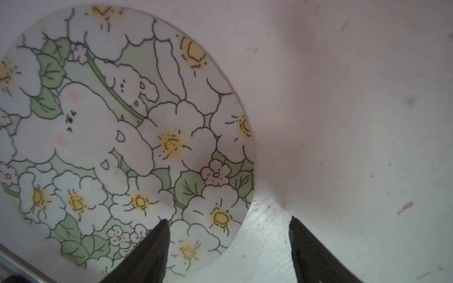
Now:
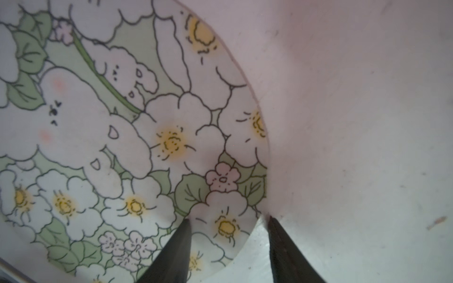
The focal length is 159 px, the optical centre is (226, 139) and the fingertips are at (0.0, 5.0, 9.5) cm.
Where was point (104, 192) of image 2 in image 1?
[112, 189]
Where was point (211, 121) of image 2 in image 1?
[204, 124]
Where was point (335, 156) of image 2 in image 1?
[312, 151]
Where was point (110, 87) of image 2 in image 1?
[118, 98]
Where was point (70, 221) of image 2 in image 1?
[82, 217]
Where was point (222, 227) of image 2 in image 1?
[217, 218]
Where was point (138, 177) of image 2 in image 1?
[142, 175]
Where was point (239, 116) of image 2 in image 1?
[228, 119]
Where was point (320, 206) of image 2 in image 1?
[302, 195]
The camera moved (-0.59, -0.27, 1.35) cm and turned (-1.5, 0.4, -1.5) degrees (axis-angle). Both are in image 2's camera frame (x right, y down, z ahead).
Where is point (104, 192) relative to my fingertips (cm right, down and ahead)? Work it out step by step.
In image 1: (112, 189)
Lens distortion: small
Corrected for the turn = (112, 189) rotated by (1.5, -0.4, 1.5) degrees = (110, 182)
Disparity in y = 182 - 192 = -10 px
Pixels from centre = 182 - 139 = 43 px
Depth = (focal length × move down - pixels from centre × move ahead) / disparity = (159 × (-0.27) - 43 × 1.35) / (-10) = (-42.93 - 58.05) / (-10) = -100.98 / (-10) = 10.1 cm
Right of the camera ≈ -7.8 cm
Down from the camera ≈ 3.2 cm
Offset = (right, down, depth) - fingertips = (-7.8, 3.2, 10.1) - (0.0, 5.0, 9.5) = (-7.8, -1.8, 0.6) cm
Between the fingers? no
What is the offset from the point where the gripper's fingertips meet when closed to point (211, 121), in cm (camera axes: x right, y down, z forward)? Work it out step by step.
In image 1: (204, 124)
Lens distortion: small
Corrected for the turn = (204, 124) rotated by (1.5, -0.4, 1.5) degrees = (203, 119)
Disparity in x = 203 - 211 = -8 px, too small to triangulate
Depth ≈ 8.2 cm
Right of the camera = (x - centre x) × depth / focal length = (211 - 226) × 8.2 / 159 = -0.8 cm
Down from the camera = (y - centre y) × depth / focal length = (121 - 139) × 8.2 / 159 = -0.9 cm
Offset = (right, down, depth) - fingertips = (-0.8, -0.9, 8.2) - (0.0, 5.0, 9.5) = (-0.8, -5.9, -1.3) cm
Between the fingers? no
